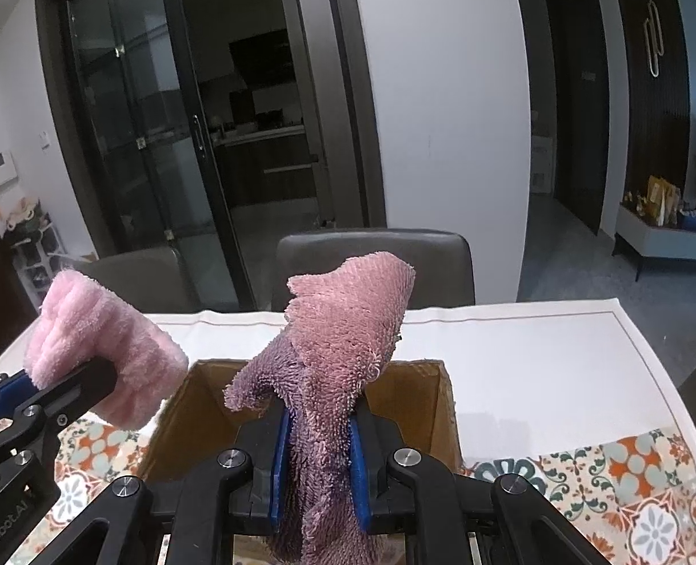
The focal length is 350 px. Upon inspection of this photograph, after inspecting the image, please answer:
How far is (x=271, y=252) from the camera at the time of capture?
2.48 meters

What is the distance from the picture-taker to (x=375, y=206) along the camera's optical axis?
1352 mm

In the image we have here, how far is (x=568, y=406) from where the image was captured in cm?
37.1

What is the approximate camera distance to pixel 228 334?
1.918 ft

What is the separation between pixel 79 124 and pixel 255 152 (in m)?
1.97

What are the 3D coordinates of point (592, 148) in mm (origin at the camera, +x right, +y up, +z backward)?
(1971, 1083, -2170)

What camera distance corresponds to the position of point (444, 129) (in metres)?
1.15

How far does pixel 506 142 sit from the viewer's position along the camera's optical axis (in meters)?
1.14

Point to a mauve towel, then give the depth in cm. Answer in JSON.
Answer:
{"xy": [340, 339], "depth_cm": 10.9}

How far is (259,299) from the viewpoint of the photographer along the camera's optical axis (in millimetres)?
1984

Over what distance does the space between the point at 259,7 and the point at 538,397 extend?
142.96 inches

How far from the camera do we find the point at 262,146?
10.273ft

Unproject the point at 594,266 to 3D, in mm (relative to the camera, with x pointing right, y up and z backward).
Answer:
(1642, 126, -1922)

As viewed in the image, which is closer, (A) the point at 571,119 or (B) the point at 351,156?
(B) the point at 351,156

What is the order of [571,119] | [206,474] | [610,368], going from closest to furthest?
[206,474] → [610,368] → [571,119]

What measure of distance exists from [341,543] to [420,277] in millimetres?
542

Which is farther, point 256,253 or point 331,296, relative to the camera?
point 256,253

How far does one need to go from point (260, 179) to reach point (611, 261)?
10.238ft

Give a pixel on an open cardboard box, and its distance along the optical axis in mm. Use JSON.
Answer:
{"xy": [432, 413], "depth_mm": 309}

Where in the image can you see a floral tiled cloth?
[626,487]
